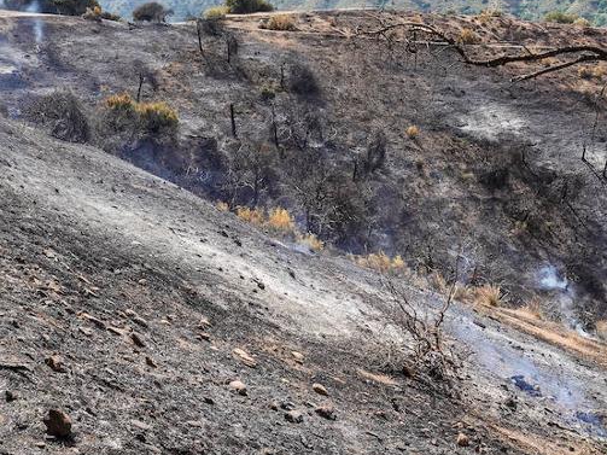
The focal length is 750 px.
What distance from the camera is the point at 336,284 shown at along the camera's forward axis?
41.7 ft

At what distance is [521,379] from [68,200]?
7271mm

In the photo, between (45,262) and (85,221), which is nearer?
(45,262)

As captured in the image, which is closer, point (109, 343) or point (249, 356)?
point (109, 343)

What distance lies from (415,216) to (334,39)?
14334 millimetres

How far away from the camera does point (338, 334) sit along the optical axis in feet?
31.7

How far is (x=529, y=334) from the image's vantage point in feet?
46.6

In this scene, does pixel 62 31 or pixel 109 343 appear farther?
pixel 62 31

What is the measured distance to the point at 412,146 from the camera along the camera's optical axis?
31859 millimetres

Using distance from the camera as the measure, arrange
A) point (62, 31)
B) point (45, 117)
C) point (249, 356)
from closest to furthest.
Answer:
1. point (249, 356)
2. point (45, 117)
3. point (62, 31)

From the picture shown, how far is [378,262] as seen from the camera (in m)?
19.5

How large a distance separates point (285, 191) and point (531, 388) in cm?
1774

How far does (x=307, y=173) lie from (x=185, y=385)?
74.8 feet

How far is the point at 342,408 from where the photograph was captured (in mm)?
7131

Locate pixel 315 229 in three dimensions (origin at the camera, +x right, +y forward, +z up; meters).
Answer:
(0.34, 25.06, -0.02)

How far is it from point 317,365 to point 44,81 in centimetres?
2611

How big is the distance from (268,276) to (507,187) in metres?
20.9

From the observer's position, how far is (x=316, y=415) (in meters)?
6.66

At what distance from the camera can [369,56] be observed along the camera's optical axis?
38.6 meters

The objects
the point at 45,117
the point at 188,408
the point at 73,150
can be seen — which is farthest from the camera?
the point at 45,117

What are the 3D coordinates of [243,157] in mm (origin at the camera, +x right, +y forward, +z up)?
(-2383, 28630, 2750)

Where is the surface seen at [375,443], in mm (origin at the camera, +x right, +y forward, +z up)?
(589, 6558, -1800)

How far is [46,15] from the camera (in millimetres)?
39001
